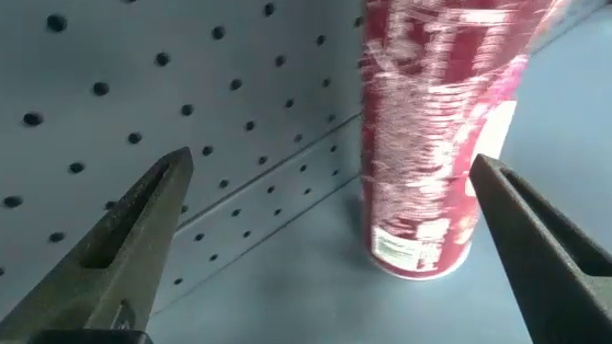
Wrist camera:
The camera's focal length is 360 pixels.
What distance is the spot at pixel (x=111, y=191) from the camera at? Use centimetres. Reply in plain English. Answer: Relative to the camera, the spot at pixel (x=111, y=191) sits at a depth of 15.2 cm.
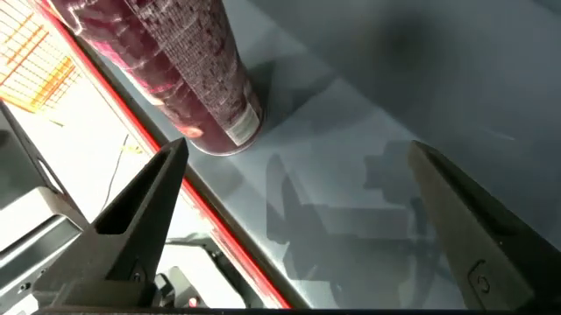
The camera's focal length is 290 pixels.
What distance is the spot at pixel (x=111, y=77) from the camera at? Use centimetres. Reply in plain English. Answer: Relative to the camera, the spot at pixel (x=111, y=77) sits at a depth of 27.2 cm.
